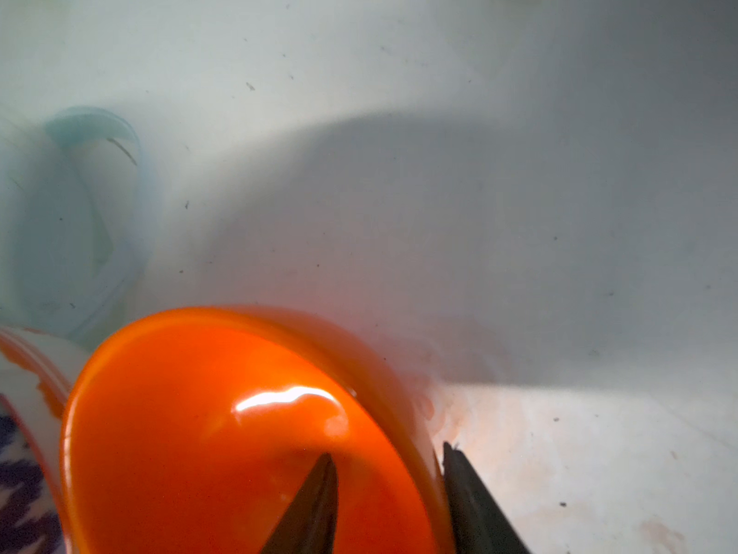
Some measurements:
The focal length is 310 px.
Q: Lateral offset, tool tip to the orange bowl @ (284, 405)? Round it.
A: About 4 centimetres left.
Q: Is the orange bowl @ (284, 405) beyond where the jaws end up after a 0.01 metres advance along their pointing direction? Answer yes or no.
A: yes
